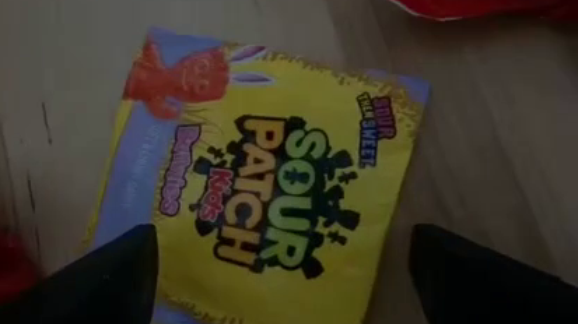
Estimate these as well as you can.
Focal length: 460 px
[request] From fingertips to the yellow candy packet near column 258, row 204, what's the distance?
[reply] 1.2 cm
